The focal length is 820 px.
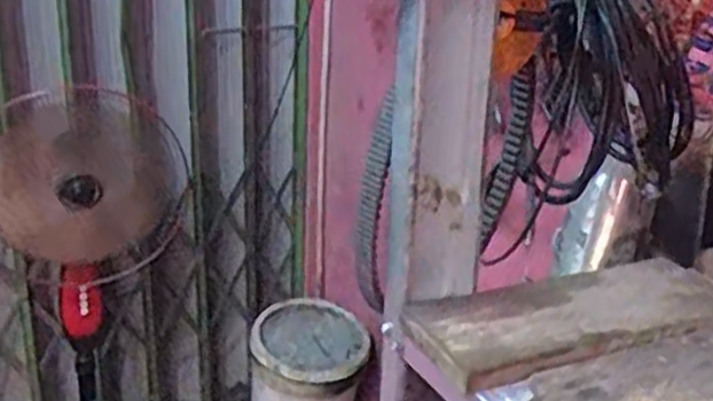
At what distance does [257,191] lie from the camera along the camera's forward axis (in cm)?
206.2

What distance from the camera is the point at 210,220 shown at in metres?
1.99

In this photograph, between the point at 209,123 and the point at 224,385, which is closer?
the point at 209,123

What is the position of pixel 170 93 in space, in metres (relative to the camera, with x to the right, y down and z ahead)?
(-0.415, -0.240, 1.844)

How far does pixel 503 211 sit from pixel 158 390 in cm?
158.4

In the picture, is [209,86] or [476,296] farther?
[209,86]

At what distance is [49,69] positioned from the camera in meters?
1.49

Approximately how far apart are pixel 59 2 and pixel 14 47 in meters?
0.16

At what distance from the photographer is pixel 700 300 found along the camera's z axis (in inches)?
28.71

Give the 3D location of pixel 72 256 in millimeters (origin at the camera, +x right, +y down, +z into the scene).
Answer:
(-600, 117, 1764)

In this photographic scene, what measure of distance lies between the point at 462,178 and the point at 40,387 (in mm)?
1630

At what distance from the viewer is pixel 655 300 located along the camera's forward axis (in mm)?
718

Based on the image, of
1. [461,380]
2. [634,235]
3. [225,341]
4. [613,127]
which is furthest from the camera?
[225,341]

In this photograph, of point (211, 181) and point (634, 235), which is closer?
point (634, 235)

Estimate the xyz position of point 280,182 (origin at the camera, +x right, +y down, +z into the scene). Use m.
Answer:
(-0.192, -0.045, 2.083)

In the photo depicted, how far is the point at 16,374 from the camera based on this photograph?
1.99m

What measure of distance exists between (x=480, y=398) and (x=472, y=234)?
0.17 metres

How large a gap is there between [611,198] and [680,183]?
3.42 inches

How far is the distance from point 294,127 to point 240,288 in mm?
460

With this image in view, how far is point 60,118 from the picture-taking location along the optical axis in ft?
5.33

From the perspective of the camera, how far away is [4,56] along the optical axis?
4.441ft

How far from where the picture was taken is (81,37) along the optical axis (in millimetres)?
1590

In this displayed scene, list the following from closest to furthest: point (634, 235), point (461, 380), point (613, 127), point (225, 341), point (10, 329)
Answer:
1. point (461, 380)
2. point (613, 127)
3. point (634, 235)
4. point (10, 329)
5. point (225, 341)
